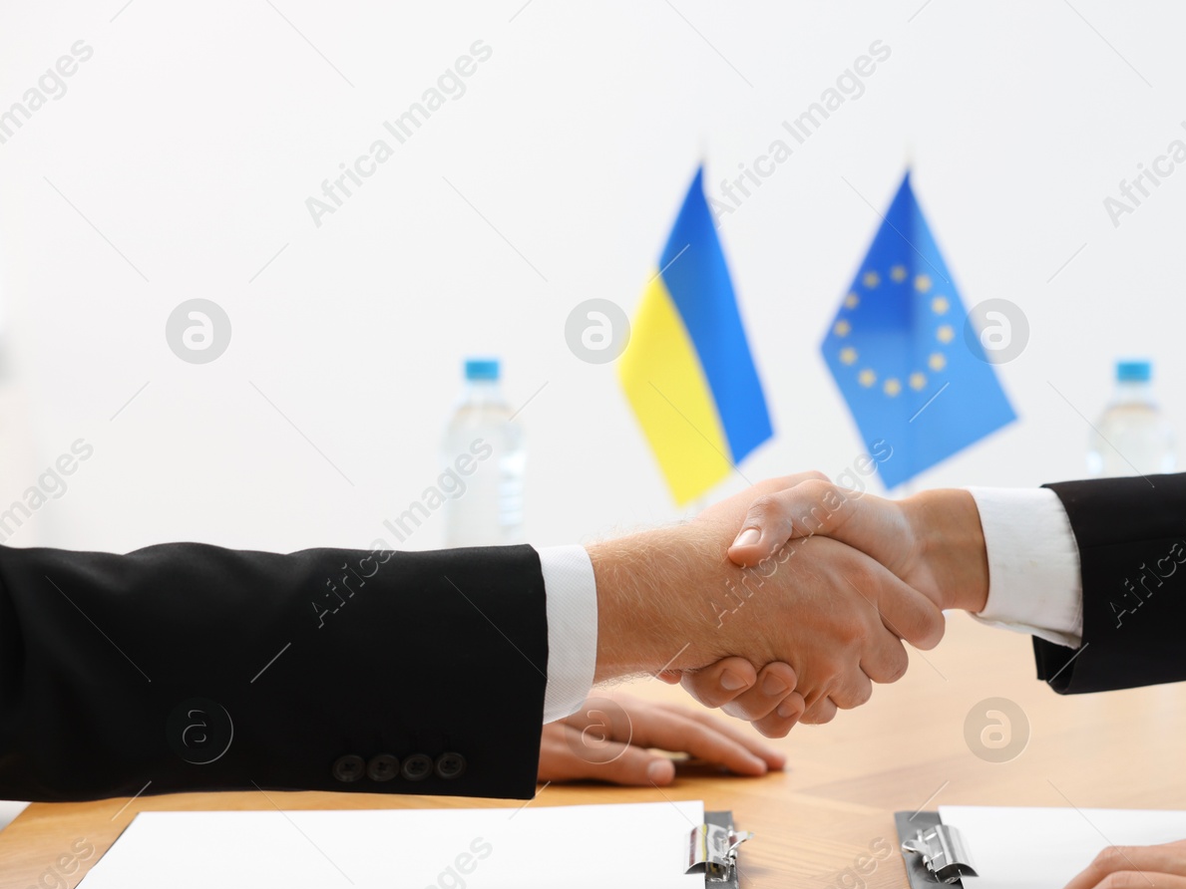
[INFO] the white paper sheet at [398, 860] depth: 33.8 inches
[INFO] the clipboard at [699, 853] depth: 33.3 inches
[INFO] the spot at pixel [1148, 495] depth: 40.0 inches
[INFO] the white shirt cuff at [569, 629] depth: 34.7 inches
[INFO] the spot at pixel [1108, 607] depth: 39.1 inches
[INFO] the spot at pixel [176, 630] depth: 32.0 inches
